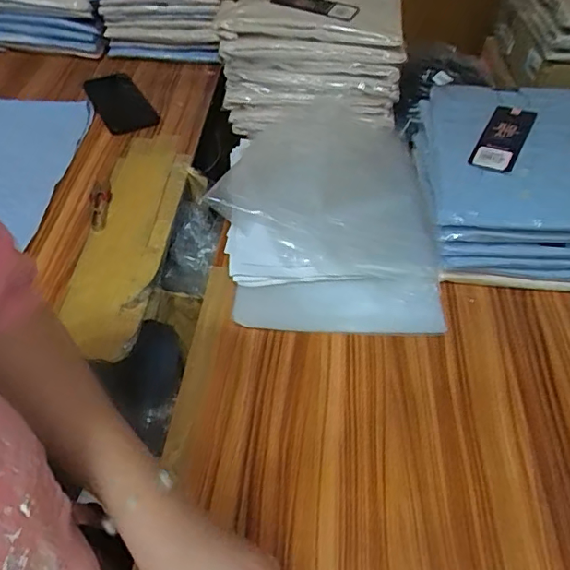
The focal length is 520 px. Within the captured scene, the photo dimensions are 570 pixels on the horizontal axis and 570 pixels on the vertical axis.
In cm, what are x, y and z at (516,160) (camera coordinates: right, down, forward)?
(24.7, -13.3, 55.3)

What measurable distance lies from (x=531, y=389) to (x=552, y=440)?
0.05 metres

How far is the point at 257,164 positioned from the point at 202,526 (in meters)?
0.46

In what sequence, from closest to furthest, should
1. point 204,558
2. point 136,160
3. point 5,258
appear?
point 204,558 < point 5,258 < point 136,160

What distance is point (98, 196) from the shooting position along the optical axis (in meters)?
0.70

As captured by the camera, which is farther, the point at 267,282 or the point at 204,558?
the point at 267,282

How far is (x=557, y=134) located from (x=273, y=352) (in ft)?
1.34

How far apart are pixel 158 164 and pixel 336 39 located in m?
0.31

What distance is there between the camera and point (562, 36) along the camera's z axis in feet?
2.12

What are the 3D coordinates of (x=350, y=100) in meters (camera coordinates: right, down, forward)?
(0.099, -0.279, 0.787)

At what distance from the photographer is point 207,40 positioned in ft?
3.08

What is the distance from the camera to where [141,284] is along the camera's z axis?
612 mm

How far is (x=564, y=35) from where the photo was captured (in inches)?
25.35

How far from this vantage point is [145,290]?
0.60 metres

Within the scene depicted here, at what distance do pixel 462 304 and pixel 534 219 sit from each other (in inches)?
4.91

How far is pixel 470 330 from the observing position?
57.8 cm

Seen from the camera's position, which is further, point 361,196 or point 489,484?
point 361,196

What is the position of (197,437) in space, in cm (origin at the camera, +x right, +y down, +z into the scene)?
(-8.1, 14.2, 48.3)

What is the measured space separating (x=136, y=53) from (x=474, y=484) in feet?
3.01

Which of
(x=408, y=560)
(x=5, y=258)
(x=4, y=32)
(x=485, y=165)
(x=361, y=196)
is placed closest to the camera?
(x=5, y=258)

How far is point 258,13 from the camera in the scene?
70.8 centimetres

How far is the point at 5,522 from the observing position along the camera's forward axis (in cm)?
19.3

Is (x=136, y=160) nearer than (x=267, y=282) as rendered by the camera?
No
